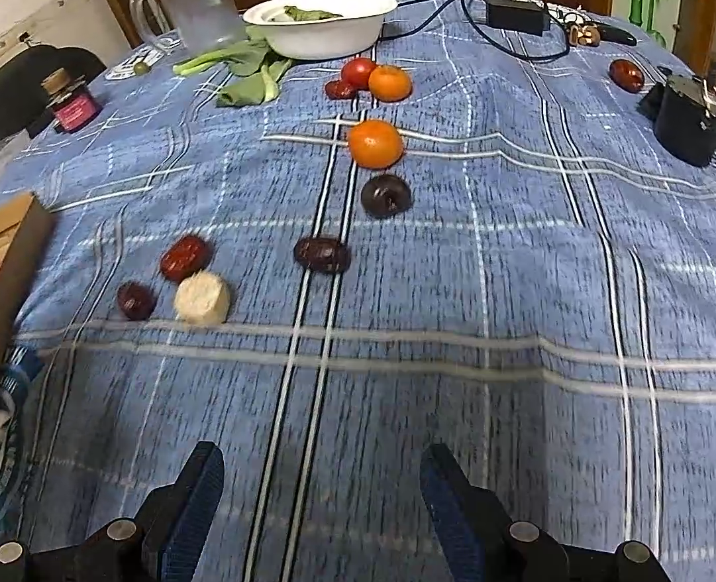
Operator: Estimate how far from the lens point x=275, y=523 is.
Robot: Approx. 5.4 in.
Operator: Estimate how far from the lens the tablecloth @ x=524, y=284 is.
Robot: Approx. 7.3 in.
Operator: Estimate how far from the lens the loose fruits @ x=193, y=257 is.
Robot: Approx. 8.4 in.
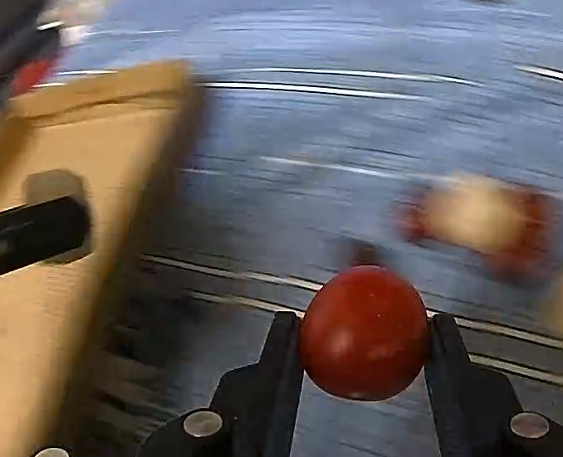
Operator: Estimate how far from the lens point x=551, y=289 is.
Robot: Approx. 7.4 in.
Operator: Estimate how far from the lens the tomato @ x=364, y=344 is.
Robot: Approx. 4.2 in.
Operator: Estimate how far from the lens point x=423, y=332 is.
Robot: Approx. 4.4 in.
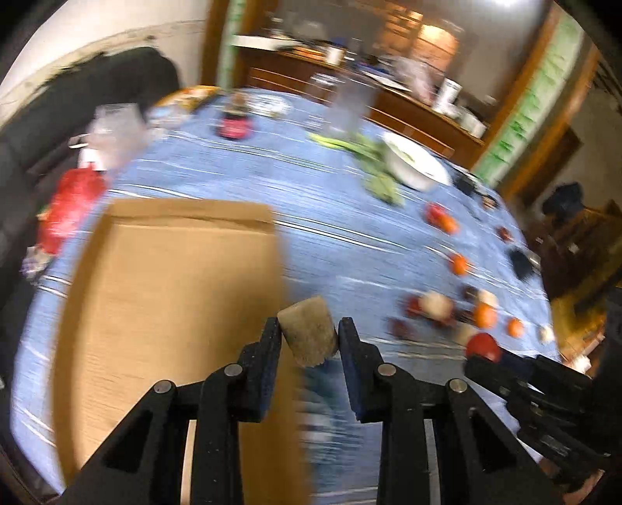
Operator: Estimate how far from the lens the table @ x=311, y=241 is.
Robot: Approx. 11.0 in.
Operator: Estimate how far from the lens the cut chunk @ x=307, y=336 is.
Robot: Approx. 4.3 in.
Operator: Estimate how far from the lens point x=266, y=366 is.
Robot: Approx. 3.3 in.
